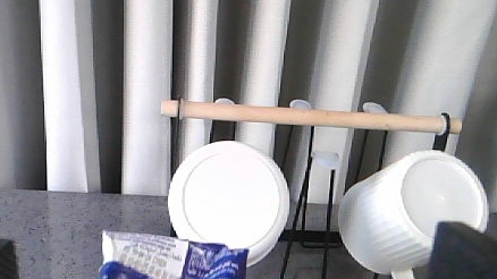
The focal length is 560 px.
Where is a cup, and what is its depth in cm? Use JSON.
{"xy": [392, 211], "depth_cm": 40.0}
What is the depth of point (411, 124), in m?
0.461
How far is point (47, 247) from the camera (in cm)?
54.8
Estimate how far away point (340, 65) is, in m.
0.579
